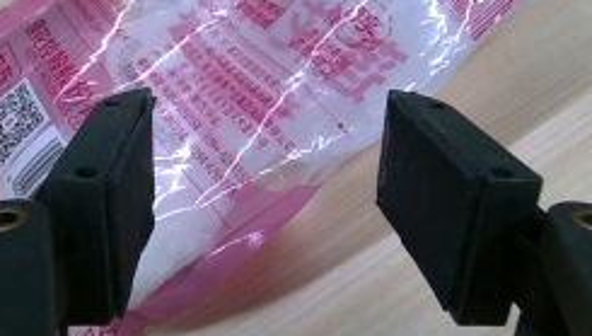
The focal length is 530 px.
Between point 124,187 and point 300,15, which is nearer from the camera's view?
point 124,187

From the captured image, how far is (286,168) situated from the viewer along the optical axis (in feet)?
0.486

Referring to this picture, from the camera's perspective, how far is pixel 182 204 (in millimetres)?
143

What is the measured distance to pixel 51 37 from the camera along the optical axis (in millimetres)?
169

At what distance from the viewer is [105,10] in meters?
0.168

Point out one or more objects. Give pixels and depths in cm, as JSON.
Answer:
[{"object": "pink sachet", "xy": [230, 61], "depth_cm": 16.4}]

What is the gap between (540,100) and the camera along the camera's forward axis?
0.630 ft

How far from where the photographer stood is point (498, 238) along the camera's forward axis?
7.9 centimetres

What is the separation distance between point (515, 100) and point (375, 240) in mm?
74

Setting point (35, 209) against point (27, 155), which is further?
point (27, 155)

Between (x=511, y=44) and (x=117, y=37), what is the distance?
14.5cm

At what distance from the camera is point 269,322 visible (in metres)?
0.157

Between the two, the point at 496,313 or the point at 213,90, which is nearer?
the point at 496,313

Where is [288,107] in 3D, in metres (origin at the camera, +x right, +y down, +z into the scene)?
(-0.003, -0.018, 0.155)

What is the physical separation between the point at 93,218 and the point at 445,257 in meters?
0.053

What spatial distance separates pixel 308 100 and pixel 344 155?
0.020m

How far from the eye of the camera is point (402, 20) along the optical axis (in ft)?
0.545

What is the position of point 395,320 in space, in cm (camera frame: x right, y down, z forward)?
(2.8, 4.3, 15.7)
